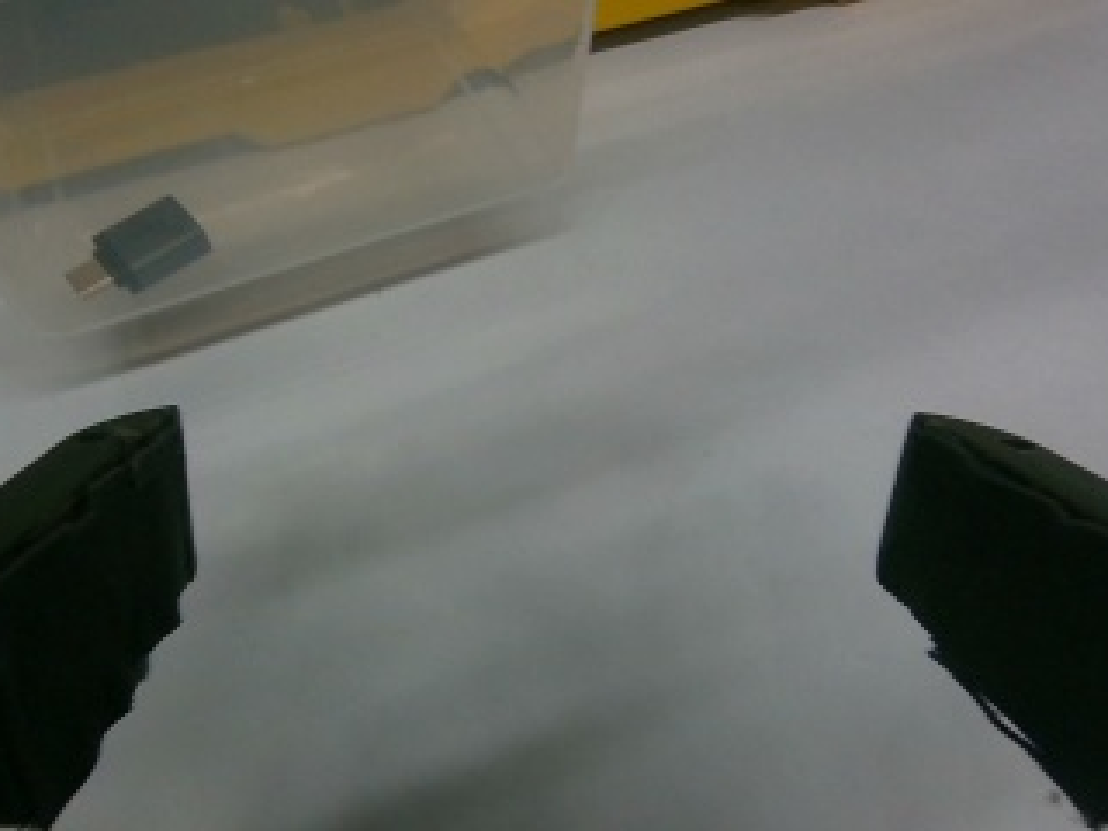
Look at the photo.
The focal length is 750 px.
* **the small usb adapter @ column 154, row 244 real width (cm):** 1.3
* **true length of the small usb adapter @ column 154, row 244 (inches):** 1.0
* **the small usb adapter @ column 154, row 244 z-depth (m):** 0.145
